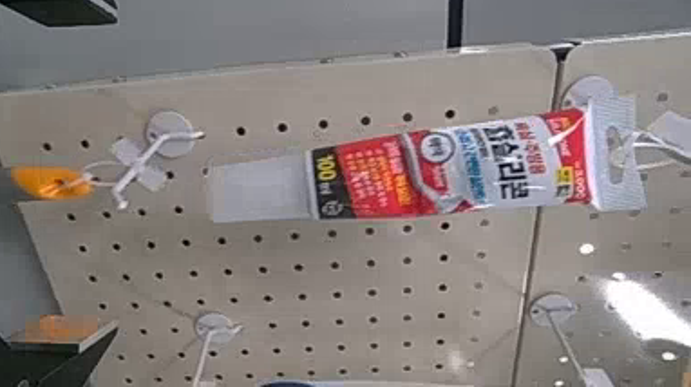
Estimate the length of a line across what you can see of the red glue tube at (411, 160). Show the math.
True span ~ 18.6 cm
Endpoints: (212, 168), (608, 154)
Span in pixels = sqrt((608 - 212)**2 + (168 - 154)**2) = 396 px
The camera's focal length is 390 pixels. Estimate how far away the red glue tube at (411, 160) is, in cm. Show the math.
Depth = focal length * true span / span in pixels = 390 * 18.6 / 396 = 18.3 cm
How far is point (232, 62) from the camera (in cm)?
28.5
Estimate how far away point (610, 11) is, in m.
0.283
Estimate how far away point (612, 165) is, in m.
0.184
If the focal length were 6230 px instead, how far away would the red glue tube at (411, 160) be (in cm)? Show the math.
Depth = focal length * true span / span in pixels = 6230 * 18.6 / 396 = 292.6 cm
